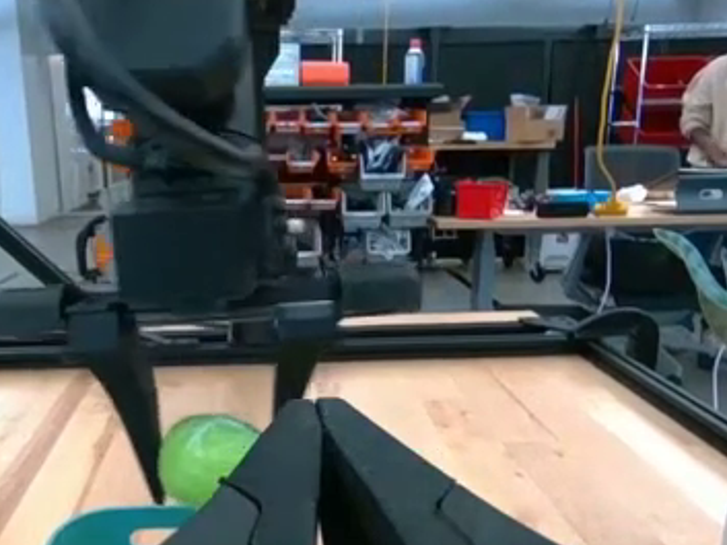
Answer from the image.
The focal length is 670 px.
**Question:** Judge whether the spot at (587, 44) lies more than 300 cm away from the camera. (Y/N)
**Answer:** Y.

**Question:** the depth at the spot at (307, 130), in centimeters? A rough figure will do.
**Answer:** 217 cm.

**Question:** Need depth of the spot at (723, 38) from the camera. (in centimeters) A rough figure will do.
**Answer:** 416 cm.

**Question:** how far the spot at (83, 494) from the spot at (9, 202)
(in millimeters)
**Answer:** 4710 mm.

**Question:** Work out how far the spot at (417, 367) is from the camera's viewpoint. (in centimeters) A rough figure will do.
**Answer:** 72 cm.

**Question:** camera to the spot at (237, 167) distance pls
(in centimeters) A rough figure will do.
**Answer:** 23 cm.

